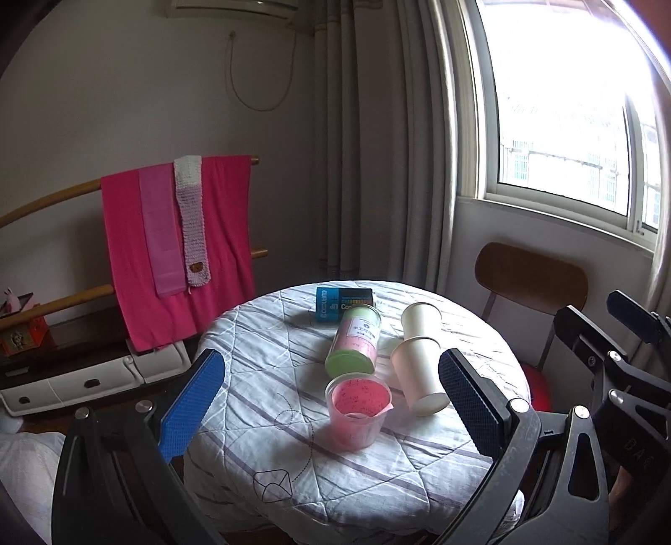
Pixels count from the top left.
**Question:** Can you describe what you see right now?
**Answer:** I see a round table with a quilted white cover holding cups, a canister and a small box, with a window, grey curtains, a brown chair and a rack of pink cloth around it.

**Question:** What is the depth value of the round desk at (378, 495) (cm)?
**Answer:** 18.2 centimeters

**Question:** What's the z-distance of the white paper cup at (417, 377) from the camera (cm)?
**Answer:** 27.6 centimeters

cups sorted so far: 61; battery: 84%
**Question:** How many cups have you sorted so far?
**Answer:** I have sorted 61 cups so far.

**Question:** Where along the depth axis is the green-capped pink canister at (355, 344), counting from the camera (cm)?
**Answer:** 32.8 centimeters

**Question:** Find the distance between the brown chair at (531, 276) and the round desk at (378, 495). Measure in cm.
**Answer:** 83.3 centimeters

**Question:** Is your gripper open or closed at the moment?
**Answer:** Open

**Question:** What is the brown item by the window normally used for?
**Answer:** Sitting on

